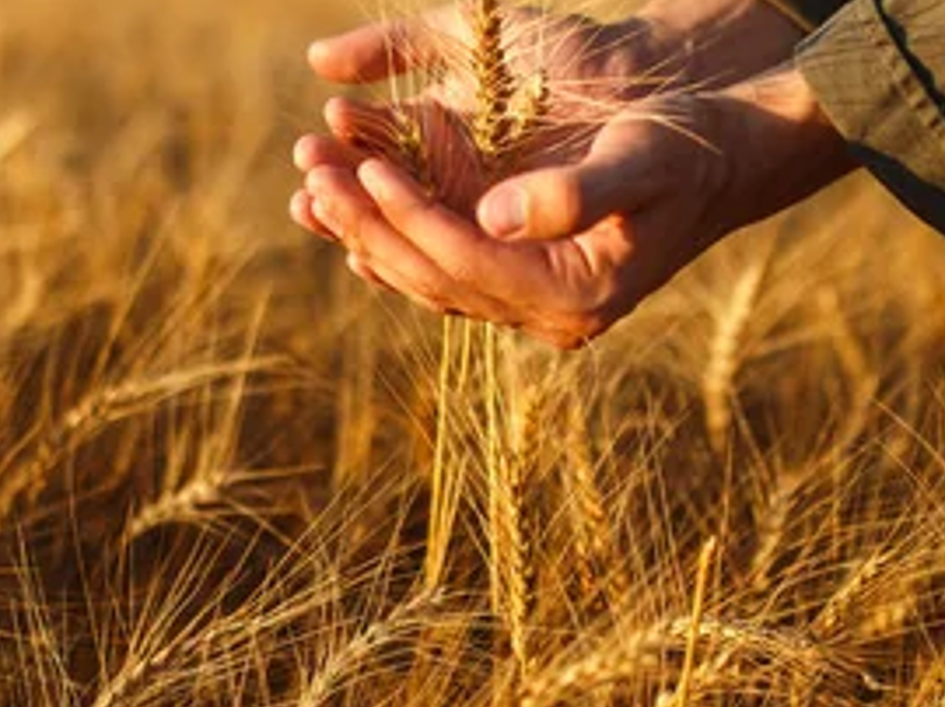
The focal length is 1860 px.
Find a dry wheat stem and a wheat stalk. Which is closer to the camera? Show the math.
Dry wheat stem: at (684, 687), depth ≈ 63.6 cm
Wheat stalk: at (509, 509), depth ≈ 72.2 cm
Compare the depths: 63.6 < 72.2
Closer to the camera: dry wheat stem
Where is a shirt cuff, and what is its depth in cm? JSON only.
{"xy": [904, 131], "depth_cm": 68.3}
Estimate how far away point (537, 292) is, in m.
0.66
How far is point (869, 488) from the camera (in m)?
0.88
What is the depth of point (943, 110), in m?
0.68
